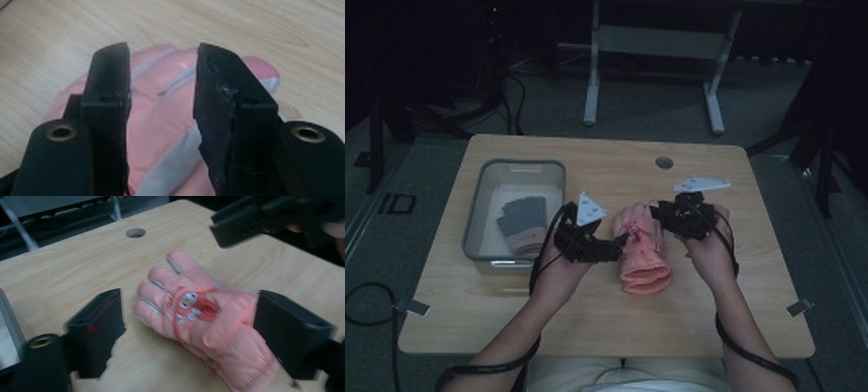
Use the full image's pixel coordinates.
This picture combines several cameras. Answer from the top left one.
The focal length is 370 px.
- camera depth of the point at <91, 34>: 29.6 cm
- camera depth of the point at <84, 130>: 7.0 cm
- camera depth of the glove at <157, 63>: 19.4 cm
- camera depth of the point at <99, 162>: 7.7 cm
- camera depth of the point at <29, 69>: 27.5 cm
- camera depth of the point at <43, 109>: 26.0 cm
